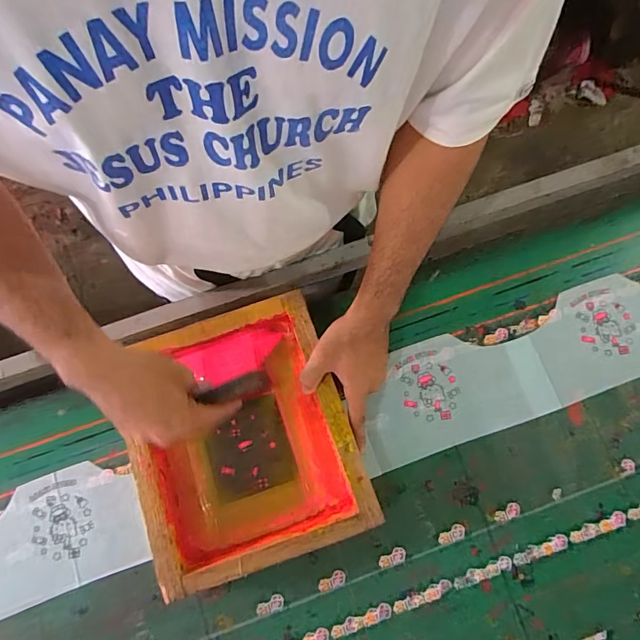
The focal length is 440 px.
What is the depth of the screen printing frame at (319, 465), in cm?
52.7
